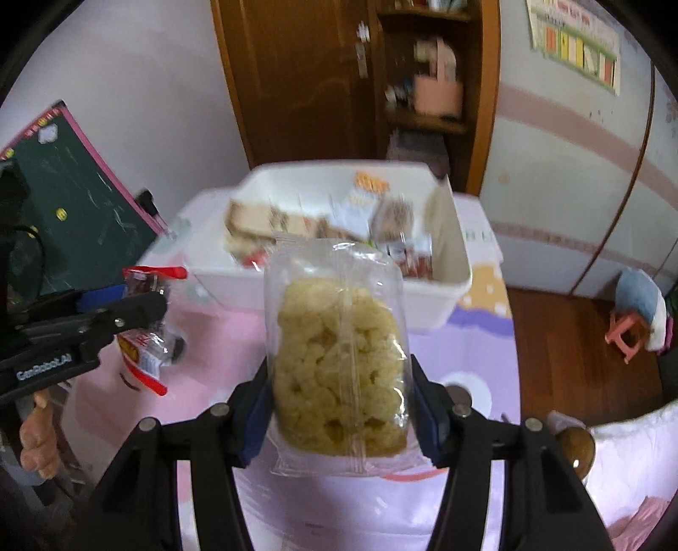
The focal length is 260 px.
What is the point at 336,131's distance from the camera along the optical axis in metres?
1.290

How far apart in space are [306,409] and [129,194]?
85.1 cm

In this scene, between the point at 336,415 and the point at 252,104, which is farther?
the point at 252,104

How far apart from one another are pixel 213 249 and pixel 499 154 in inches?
34.32

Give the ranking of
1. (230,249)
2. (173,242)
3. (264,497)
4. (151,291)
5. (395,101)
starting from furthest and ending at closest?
(395,101)
(173,242)
(230,249)
(264,497)
(151,291)

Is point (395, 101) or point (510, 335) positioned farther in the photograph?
point (395, 101)

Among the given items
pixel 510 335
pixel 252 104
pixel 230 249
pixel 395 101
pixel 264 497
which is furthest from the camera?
pixel 252 104

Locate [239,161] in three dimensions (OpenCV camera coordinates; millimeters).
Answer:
(-650, -843, 1426)

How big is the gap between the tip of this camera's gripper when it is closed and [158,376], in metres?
0.124

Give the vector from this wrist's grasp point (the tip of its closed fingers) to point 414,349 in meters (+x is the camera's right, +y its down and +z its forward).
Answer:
(0.080, 0.025, 0.141)

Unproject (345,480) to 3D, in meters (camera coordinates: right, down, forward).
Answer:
(0.005, 0.171, 0.191)

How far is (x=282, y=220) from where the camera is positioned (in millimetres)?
336

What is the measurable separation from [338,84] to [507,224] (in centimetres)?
109.4

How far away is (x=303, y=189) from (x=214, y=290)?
0.786 ft

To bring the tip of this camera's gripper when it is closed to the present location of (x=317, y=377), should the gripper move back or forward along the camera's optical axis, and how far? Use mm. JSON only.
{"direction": "back", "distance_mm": 38}

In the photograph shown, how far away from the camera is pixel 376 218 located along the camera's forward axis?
0.345 meters

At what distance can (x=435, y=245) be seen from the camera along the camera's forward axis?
0.362 metres

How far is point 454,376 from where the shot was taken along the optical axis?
244 mm

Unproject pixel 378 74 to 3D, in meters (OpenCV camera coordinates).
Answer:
(0.196, -1.109, 0.961)

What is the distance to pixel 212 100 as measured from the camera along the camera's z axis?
1020mm

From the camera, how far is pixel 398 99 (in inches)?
35.27

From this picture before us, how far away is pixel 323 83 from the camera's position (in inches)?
41.79

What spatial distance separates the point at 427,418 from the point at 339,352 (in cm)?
4.0

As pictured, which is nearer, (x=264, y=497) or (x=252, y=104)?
(x=264, y=497)

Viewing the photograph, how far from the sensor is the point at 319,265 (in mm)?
110

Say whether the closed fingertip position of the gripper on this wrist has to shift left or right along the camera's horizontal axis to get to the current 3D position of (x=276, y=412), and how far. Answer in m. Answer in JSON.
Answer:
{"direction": "left", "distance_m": 0.026}

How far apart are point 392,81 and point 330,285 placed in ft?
4.633
